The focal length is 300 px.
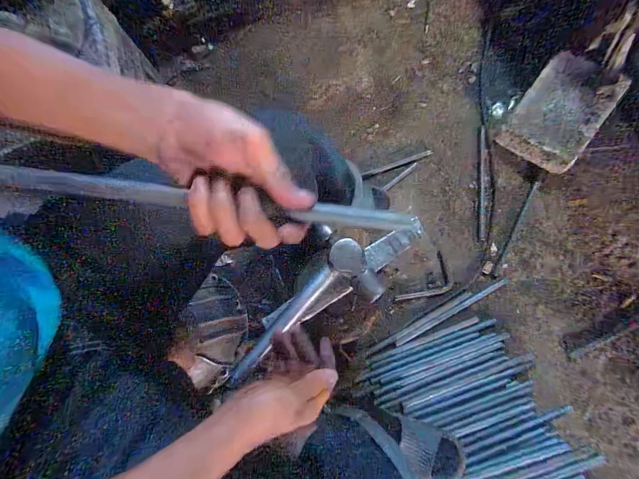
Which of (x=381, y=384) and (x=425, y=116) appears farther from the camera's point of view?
(x=425, y=116)

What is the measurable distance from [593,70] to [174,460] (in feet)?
3.88

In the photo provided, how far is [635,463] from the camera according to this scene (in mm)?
700

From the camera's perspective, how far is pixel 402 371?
29.38 inches

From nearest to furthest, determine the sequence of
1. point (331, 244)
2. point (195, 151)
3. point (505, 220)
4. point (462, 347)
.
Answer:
point (195, 151)
point (331, 244)
point (462, 347)
point (505, 220)

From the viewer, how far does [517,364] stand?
741 millimetres

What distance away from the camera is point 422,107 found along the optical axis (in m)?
0.92

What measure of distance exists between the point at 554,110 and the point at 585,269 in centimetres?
43.3

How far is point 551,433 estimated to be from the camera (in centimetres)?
66.0

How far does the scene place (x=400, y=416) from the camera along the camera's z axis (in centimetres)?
68.9

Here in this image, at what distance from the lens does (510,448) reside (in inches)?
25.83

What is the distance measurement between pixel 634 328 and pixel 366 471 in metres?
0.80

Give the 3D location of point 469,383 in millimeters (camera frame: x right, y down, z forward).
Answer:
(362, 348, 727)

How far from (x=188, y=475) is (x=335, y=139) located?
2.684 feet

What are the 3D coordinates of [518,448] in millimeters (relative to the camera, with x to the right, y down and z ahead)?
(434, 455, 656)

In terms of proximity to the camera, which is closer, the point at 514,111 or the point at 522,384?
the point at 522,384

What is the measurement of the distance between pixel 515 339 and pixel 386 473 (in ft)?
1.56

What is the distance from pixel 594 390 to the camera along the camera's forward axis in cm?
74.6

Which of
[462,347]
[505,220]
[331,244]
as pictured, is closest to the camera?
[331,244]

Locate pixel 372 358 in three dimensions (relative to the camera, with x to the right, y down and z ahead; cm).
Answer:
(13.4, 30.2, 76.4)

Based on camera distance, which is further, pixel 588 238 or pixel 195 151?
pixel 588 238

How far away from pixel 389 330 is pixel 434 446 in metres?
0.26

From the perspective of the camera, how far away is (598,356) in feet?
2.51
